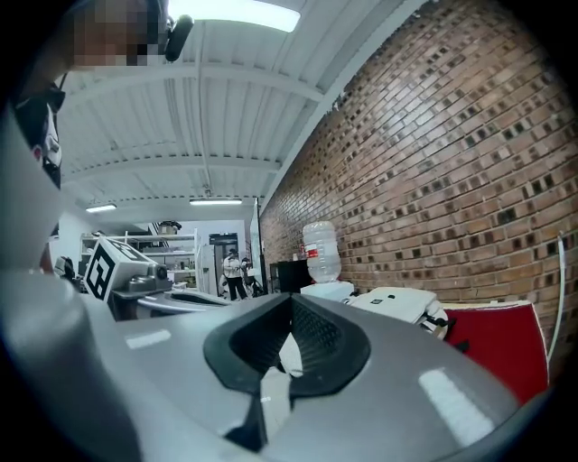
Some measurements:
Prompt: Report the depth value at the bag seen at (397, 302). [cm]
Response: 31 cm.

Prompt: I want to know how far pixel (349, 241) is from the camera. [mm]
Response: 1025 mm.

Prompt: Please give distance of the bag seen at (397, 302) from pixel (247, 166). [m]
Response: 2.54 m.

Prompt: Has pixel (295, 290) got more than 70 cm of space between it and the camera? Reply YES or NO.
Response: YES.

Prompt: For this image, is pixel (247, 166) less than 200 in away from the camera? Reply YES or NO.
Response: YES.

